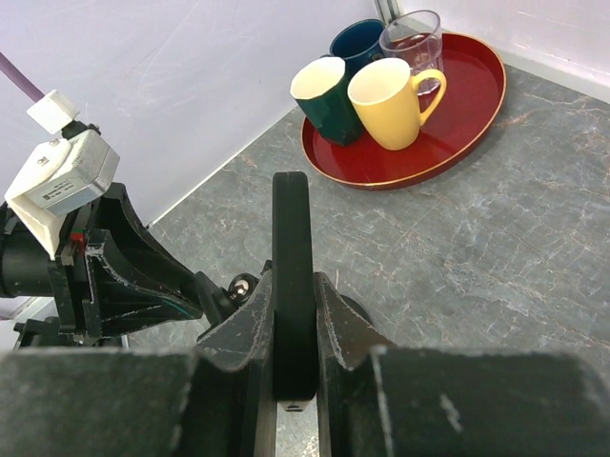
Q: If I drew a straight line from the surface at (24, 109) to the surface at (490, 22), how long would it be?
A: 72.8 centimeters.
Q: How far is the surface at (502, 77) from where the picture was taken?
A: 48.5 centimeters.
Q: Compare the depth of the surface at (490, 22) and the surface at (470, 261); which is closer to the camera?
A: The surface at (470, 261).
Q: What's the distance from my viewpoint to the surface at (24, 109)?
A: 58.1 centimeters.
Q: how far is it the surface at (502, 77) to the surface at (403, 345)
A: 37.0 centimeters.
